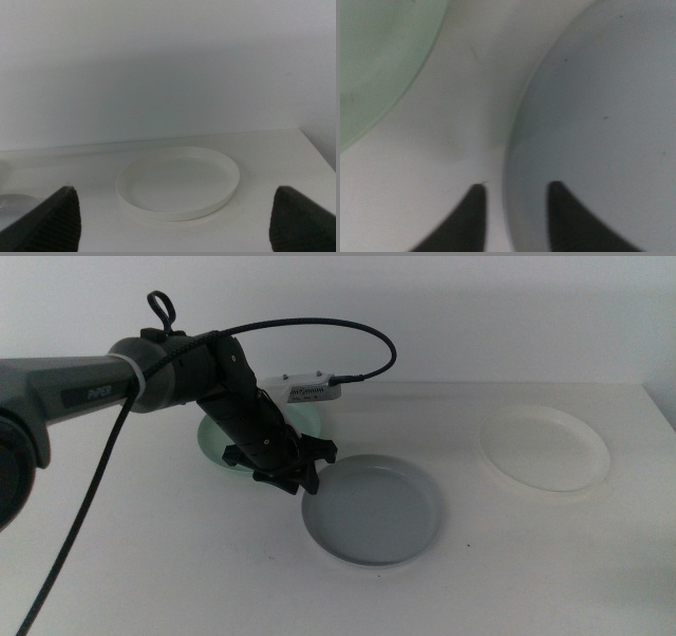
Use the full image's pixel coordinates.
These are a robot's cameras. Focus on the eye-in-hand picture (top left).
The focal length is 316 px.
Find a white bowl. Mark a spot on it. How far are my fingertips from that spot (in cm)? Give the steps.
Where the fingertips would meet: at (174, 213), depth ≈ 11.9 cm
White bowl: at (178, 182), depth ≈ 48.3 cm
Forward = object depth − fingertip depth = 48.3 − 11.9 = 36.4 cm
Right of the fingertips ≈ 3.0 cm
Down from the fingertips ≈ 5.3 cm
Straight-line distance = √(forward² + right² + down²) = √(36.4² + 3.0² + 5.3²) = 36.9 cm
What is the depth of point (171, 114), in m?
0.634
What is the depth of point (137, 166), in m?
0.530
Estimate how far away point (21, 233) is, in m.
0.083
